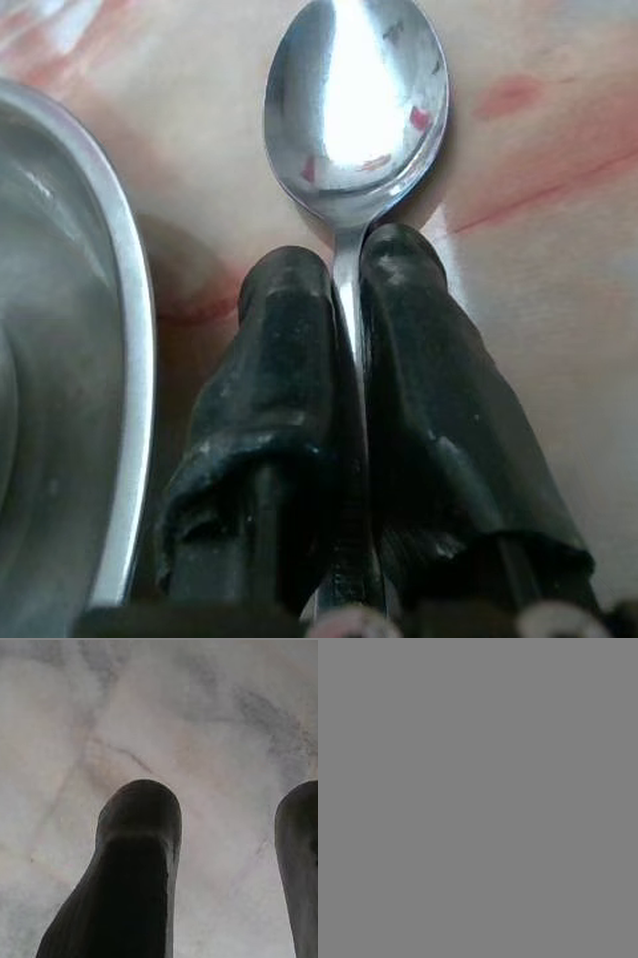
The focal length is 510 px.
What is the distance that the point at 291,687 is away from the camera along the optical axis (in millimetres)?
632

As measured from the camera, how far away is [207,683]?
0.66 metres

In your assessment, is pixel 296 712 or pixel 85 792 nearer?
pixel 296 712

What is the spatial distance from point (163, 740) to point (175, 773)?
45 millimetres

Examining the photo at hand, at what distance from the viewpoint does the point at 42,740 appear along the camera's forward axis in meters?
0.73

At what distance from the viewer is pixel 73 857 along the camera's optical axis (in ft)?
2.38

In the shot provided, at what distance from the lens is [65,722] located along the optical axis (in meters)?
0.72

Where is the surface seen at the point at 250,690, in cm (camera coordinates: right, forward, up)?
(11.6, 64.7, 13.8)

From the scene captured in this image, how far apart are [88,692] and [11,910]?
1.074ft

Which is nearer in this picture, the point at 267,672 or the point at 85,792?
the point at 267,672

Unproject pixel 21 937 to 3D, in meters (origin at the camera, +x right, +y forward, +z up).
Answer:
(-0.194, 0.755, -0.197)

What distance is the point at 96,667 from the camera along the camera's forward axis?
703mm

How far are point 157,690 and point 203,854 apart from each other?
0.736 ft

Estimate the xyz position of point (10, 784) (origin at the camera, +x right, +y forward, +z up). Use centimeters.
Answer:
(-20.9, 74.6, 2.1)

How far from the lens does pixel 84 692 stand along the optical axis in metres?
0.71

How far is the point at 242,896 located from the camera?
665 mm

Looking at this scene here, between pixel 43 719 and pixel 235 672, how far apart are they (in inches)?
10.74

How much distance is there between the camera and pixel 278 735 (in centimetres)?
64.0

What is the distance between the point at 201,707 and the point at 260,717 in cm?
7.8
